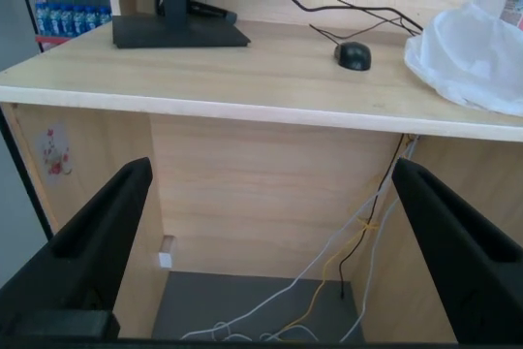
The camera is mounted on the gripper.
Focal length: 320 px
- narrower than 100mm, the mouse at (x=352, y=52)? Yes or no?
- yes
